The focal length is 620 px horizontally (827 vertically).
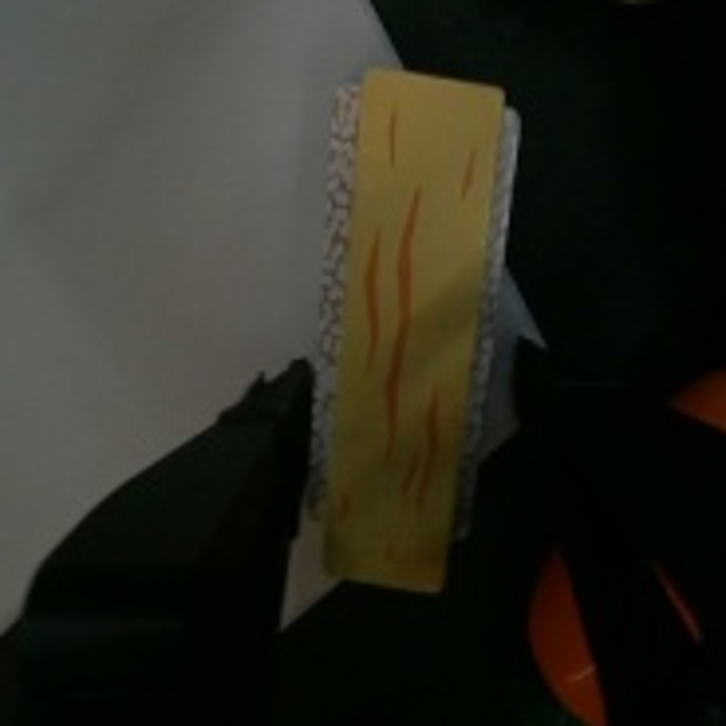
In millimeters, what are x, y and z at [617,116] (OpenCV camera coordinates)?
(60, -44, 142)

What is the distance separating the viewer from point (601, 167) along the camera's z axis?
144 mm

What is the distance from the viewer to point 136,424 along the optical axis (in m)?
0.156

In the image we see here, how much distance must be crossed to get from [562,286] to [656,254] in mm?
24

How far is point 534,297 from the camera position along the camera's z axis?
152 millimetres

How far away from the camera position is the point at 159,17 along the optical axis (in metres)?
0.135

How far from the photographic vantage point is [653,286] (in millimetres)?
150

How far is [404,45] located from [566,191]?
1.83 inches

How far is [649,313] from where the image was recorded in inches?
5.96

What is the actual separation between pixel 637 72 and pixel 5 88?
0.477ft

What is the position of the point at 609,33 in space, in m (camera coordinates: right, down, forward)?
(0.057, -0.057, 0.138)

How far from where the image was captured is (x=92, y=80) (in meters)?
0.138

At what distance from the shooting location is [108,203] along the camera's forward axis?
0.474 feet

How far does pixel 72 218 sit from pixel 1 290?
22mm

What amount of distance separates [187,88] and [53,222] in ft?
0.131

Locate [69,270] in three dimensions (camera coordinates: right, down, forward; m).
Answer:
(-0.070, -0.017, 0.148)

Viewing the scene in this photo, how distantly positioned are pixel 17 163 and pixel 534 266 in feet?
0.403

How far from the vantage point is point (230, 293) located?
148mm
